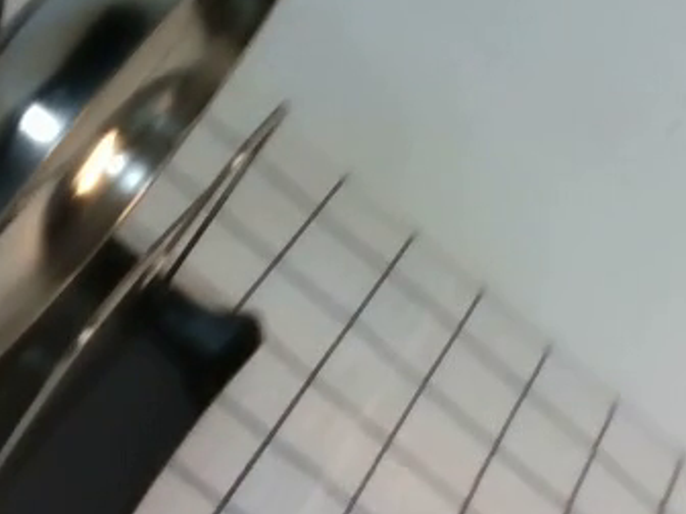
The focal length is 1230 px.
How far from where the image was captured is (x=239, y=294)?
1.987 feet

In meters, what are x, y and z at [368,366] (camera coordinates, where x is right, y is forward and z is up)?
(0.013, 0.621, -0.055)

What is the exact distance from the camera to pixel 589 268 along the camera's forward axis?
0.640m

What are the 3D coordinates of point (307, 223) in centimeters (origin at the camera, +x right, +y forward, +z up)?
(-1.9, 64.8, 1.8)

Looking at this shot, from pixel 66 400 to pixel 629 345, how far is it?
0.979ft

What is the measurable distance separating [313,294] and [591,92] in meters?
0.172

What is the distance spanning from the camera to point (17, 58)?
35.2 cm

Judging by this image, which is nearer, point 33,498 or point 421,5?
point 33,498

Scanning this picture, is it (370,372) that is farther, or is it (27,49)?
(370,372)

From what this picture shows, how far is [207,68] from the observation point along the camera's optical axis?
1.596ft

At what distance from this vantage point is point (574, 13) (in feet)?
1.813

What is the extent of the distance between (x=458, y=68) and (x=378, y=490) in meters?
0.206

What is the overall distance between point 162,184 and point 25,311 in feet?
0.468

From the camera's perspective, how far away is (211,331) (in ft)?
1.835

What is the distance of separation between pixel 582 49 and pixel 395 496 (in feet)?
0.745

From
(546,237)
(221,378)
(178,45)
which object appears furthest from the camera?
(546,237)

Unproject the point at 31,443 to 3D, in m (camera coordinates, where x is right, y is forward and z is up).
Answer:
(-0.124, 0.516, -0.075)

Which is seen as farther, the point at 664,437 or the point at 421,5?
the point at 664,437

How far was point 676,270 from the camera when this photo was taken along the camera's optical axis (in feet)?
2.019

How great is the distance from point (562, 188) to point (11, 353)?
27.1cm

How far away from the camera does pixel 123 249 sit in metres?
0.564

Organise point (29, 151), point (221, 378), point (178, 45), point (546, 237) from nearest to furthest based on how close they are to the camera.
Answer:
point (29, 151) → point (178, 45) → point (221, 378) → point (546, 237)

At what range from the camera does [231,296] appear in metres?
0.603
